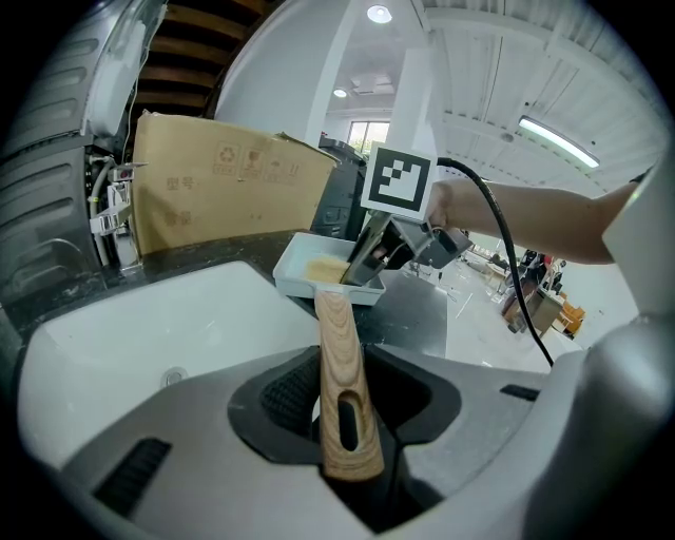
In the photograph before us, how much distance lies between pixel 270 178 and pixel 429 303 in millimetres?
476

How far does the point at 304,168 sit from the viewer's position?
1.379 feet

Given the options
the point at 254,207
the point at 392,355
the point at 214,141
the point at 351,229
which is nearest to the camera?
the point at 392,355

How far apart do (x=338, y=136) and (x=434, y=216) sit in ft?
20.210

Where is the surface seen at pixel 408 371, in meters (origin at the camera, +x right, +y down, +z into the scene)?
(0.036, 0.053, 0.070)

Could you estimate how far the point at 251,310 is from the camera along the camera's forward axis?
201 mm

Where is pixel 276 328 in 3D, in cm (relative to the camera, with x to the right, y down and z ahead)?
(-7.7, 7.5, 18.5)

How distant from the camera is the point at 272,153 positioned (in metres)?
0.324

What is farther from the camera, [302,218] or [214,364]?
[302,218]

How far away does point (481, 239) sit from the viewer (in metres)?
3.178

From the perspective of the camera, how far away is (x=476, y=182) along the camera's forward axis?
0.404 feet

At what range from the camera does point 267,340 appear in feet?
0.543

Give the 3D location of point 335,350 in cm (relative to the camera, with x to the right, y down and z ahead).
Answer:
(-0.2, 5.9, 10.7)

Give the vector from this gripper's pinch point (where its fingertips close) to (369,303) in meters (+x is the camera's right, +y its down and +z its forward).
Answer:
(0.039, -0.001, 0.128)

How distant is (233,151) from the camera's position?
25.8 cm

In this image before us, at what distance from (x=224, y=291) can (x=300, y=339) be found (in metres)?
0.148

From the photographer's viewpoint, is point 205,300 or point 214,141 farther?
point 214,141

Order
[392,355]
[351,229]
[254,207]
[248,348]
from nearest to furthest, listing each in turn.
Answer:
[392,355]
[248,348]
[254,207]
[351,229]

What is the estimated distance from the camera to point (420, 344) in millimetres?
189

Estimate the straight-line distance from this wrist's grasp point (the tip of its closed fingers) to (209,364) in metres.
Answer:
0.140

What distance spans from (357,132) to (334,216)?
503.3 centimetres

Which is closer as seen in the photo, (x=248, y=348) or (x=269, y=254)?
(x=248, y=348)

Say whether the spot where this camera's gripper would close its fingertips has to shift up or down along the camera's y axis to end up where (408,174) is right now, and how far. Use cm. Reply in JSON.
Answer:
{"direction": "up", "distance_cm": 14.1}

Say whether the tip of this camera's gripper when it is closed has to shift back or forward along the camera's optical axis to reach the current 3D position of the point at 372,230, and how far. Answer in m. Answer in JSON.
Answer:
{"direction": "forward", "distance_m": 0.083}

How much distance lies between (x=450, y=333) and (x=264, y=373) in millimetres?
2128

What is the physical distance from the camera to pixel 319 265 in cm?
23.1

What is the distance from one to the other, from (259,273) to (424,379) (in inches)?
11.30
